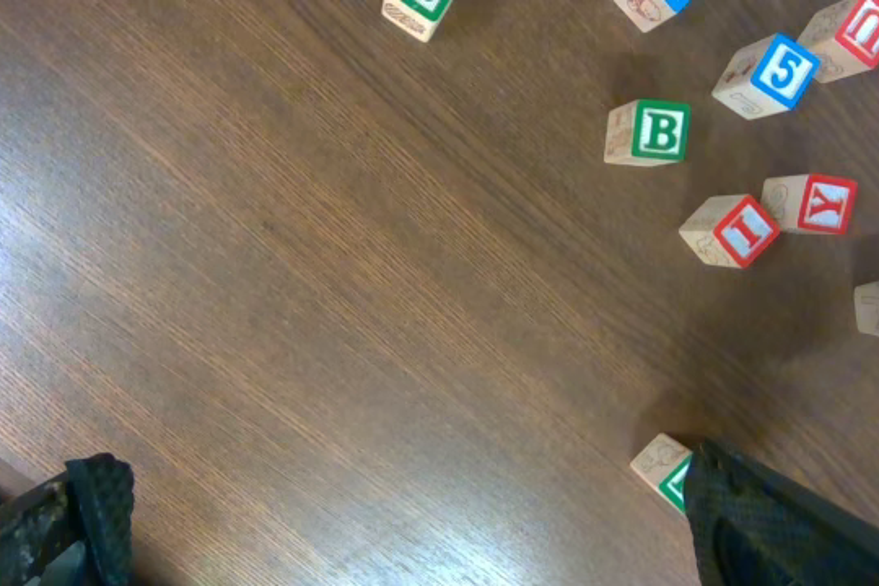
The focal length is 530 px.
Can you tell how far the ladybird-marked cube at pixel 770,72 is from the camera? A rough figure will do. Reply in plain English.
Looking through the camera, the ladybird-marked cube at pixel 770,72 is about 11 in away.

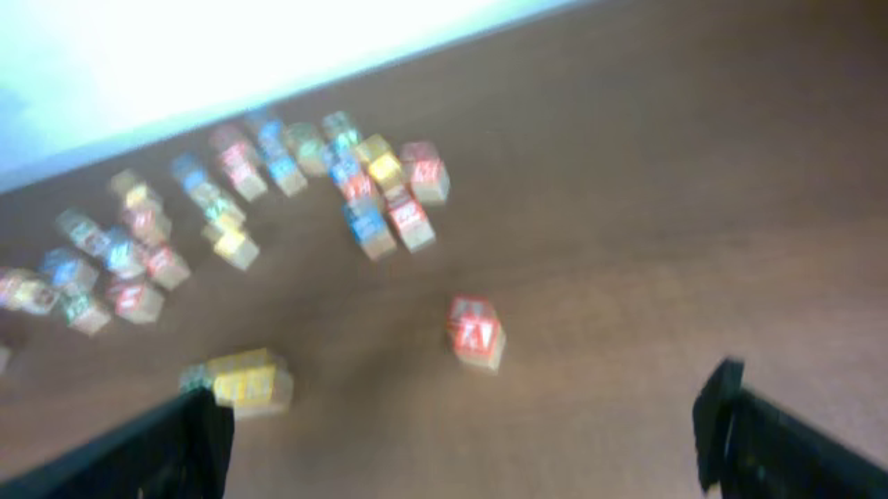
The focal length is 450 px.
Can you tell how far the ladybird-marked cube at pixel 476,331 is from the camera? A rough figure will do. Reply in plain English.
Looking through the camera, the ladybird-marked cube at pixel 476,331 is about 13 in away.

